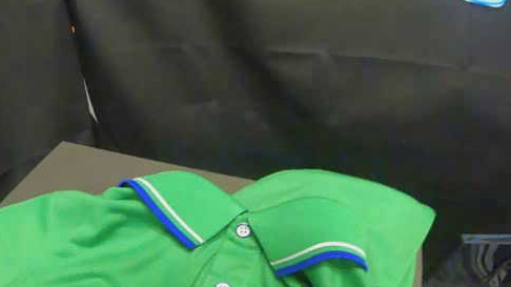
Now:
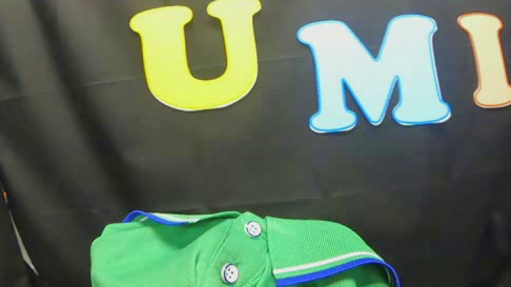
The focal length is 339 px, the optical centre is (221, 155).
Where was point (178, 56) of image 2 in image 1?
out of view
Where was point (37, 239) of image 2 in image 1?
[107, 80]
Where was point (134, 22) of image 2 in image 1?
out of view
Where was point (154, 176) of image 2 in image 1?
[270, 6]
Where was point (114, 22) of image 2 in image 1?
out of view
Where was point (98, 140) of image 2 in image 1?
out of view
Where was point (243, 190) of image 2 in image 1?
[375, 41]
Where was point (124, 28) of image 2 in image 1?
out of view
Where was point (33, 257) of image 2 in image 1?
[97, 104]
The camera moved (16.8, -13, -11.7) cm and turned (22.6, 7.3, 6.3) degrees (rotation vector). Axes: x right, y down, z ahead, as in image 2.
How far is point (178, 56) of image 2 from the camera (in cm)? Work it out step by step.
Same point in image 1: out of view, so can't triangulate
Estimated depth ≈ 79.3 cm
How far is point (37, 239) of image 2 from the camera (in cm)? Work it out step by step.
Same point in image 1: (107, 80)
Lens distortion: too large to triangulate
Estimated depth ≈ 83.9 cm
